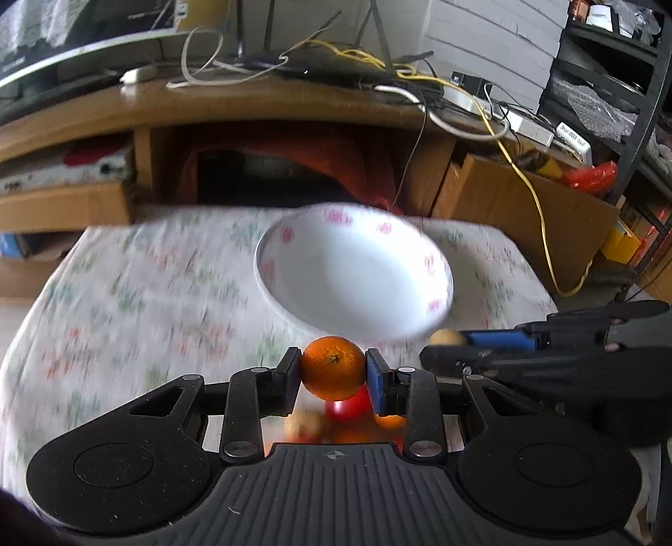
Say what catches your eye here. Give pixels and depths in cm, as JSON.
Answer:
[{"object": "orange", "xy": [333, 368], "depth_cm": 13.8}, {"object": "floral cloth", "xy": [139, 303], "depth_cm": 24.0}, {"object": "white bowl", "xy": [353, 286], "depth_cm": 29.5}]

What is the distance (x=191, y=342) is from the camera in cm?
22.8

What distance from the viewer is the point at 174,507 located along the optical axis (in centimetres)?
4.0

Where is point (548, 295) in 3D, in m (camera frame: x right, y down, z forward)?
(0.266, 0.013, 0.328)

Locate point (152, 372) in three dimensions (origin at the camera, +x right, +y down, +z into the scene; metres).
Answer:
(-0.137, 0.066, 0.201)

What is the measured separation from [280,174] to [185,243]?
18.8 centimetres

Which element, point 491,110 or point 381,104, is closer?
point 381,104

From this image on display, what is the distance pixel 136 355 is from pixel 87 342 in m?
0.051

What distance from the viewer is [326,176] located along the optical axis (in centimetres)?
44.2

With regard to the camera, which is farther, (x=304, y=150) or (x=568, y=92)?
(x=568, y=92)

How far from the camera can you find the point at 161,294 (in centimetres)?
25.4

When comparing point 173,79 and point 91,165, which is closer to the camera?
point 91,165

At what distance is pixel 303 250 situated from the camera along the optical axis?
31.2 cm

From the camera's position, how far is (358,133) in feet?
1.693

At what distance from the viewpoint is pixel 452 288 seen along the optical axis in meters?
0.271

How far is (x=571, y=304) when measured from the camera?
0.765 metres

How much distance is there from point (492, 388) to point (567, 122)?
0.882 metres

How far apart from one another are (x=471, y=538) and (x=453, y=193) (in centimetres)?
42.8
